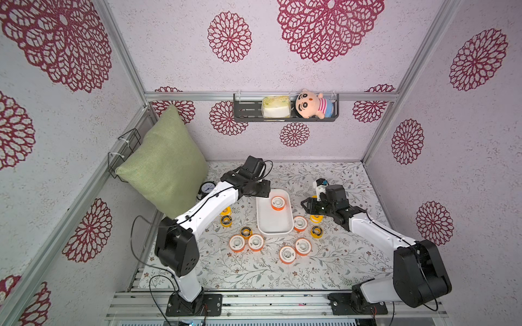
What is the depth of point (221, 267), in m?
0.85
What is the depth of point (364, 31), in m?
0.78
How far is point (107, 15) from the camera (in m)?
0.71
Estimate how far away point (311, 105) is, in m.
0.86
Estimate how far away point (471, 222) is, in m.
0.65
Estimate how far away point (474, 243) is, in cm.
64.6
